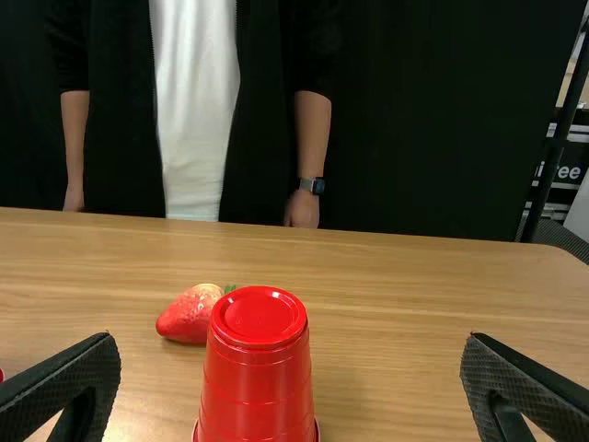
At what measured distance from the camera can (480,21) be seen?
685 millimetres

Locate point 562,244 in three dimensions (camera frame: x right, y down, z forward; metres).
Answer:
(1.332, 0.106, 1.715)

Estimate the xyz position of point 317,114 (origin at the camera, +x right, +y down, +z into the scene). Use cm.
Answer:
(5.3, -20.2, 66.7)

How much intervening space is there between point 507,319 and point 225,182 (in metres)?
0.495

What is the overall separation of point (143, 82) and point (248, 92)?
18.1 cm

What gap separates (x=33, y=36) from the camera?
68.6 centimetres

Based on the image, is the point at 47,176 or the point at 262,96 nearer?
the point at 262,96

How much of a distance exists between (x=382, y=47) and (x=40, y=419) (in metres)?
0.776

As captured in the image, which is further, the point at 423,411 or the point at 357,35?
the point at 357,35

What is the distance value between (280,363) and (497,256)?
50.6cm

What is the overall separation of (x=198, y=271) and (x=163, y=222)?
0.188 metres

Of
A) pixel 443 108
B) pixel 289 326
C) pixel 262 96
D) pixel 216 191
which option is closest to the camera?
pixel 289 326

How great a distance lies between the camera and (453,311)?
43.5cm

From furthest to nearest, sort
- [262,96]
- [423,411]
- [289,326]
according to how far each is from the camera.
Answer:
1. [262,96]
2. [423,411]
3. [289,326]

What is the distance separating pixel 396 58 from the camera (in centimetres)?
70.8

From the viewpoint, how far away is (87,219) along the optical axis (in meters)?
0.627

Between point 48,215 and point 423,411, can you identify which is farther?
point 48,215

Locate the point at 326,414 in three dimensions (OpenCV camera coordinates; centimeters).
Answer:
(3.1, 15.9, 29.4)

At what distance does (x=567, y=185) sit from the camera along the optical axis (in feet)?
6.775

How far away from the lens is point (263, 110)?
2.069ft

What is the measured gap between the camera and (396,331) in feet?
1.295

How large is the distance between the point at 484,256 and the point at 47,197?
2.937 ft

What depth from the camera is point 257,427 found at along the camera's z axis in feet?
0.713
